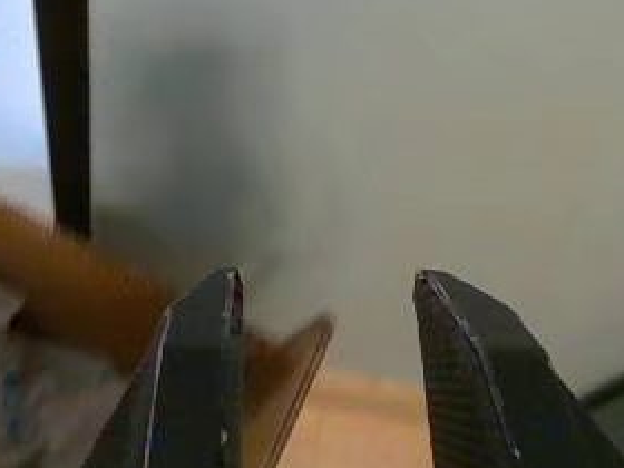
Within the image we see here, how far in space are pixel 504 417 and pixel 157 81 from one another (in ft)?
1.125

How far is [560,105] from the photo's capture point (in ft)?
1.280

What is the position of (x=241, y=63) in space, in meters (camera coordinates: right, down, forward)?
(-0.031, -0.073, 0.384)

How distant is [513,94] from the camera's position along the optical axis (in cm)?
38.7

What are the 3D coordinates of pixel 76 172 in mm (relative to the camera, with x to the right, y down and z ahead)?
(-130, -34, 492)

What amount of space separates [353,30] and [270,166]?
0.404ft

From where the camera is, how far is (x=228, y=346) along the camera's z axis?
90 mm

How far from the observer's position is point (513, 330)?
96 mm

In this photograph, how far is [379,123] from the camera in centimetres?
41.7

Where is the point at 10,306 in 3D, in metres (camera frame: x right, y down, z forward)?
(-0.187, 0.045, 0.553)

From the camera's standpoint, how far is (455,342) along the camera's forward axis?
0.316ft

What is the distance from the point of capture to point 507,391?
0.280 feet

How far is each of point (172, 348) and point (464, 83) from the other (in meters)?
0.313

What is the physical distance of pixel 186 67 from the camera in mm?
391

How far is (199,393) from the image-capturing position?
0.082 metres
